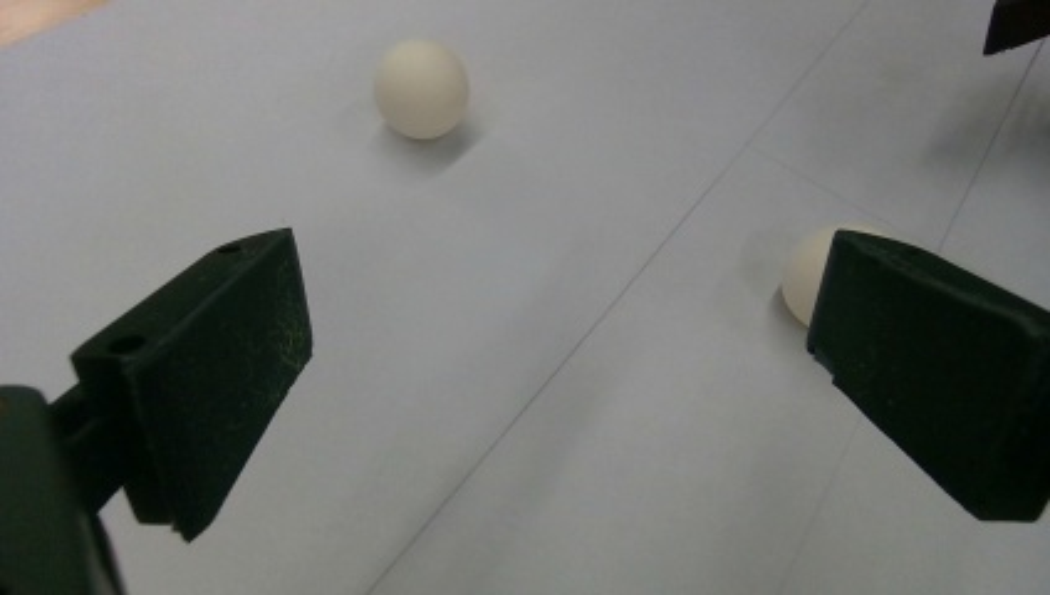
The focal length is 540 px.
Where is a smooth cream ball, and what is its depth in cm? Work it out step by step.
Pixel: (422, 75)
Edges: (420, 40), (420, 137)
Apparent size = 137 − 40 = 97 px
Actual size ≈ 3.7 cm
Depth = focal length × actual size ÷ apparent size = 540 × 3.7 ÷ 97 = 20.6 cm
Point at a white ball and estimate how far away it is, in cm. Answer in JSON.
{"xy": [803, 271], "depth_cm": 18.5}
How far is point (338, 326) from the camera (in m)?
0.189
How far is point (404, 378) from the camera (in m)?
0.181
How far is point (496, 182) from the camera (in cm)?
22.9
